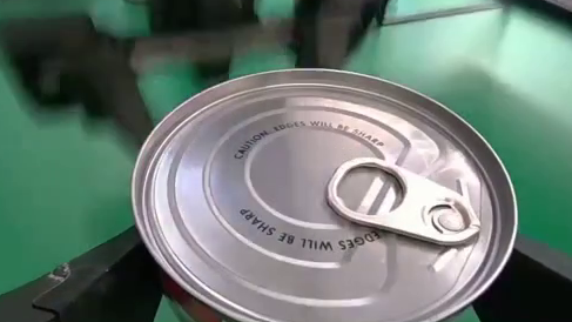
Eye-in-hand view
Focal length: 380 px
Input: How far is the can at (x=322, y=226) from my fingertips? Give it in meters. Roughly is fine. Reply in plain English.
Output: The separation between the fingertips and the can at (x=322, y=226) measures 0.03 m.
